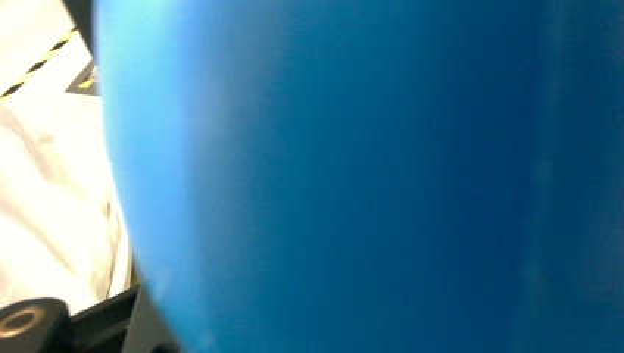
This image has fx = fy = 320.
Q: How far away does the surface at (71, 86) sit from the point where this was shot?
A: That's 139.4 centimetres.
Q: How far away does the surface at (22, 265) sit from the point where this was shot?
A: That's 28.5 centimetres.
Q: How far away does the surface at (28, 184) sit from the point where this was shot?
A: That's 32.9 centimetres.
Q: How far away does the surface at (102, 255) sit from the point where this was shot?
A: That's 34.5 centimetres.
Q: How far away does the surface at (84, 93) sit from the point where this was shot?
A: That's 137.1 centimetres.
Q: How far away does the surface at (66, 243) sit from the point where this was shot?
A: That's 31.9 centimetres.
